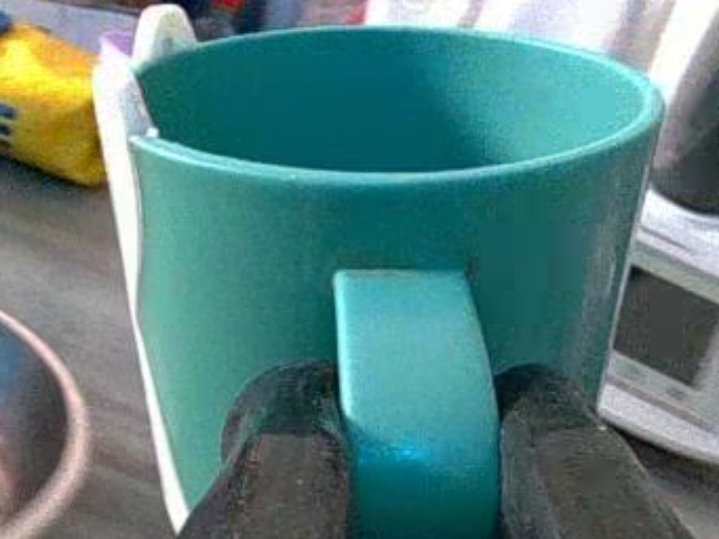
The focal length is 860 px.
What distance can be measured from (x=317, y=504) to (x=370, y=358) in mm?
21

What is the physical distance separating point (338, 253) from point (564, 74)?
0.072 metres

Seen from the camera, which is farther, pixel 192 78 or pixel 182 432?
pixel 192 78

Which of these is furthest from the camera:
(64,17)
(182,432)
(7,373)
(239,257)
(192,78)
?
(64,17)

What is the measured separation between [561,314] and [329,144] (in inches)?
3.02

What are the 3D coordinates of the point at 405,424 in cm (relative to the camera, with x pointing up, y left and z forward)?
(-1.4, -0.4, 7.7)

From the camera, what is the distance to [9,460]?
24.3cm

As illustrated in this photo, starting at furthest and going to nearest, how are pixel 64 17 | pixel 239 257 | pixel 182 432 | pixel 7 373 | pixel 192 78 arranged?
pixel 64 17
pixel 7 373
pixel 192 78
pixel 182 432
pixel 239 257

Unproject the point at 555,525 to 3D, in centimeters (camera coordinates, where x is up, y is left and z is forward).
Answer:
(-1.9, -1.5, 6.4)

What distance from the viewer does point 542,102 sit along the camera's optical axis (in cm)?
15.5

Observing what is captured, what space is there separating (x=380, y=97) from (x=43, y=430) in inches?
5.93

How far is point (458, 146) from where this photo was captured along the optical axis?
6.69 inches

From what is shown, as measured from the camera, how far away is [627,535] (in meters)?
0.063

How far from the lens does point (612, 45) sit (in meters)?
0.532

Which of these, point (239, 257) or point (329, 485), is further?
point (239, 257)

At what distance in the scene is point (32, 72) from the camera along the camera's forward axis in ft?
1.526

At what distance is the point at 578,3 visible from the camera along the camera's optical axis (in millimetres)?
540

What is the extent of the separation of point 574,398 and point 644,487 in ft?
0.050

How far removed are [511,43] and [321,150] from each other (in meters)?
0.041

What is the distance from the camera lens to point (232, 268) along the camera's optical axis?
10.0 cm

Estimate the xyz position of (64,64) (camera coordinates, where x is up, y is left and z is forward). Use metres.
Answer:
(0.116, 0.167, 0.487)

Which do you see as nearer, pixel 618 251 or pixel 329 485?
pixel 329 485

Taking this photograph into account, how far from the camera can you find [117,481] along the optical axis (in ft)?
0.899
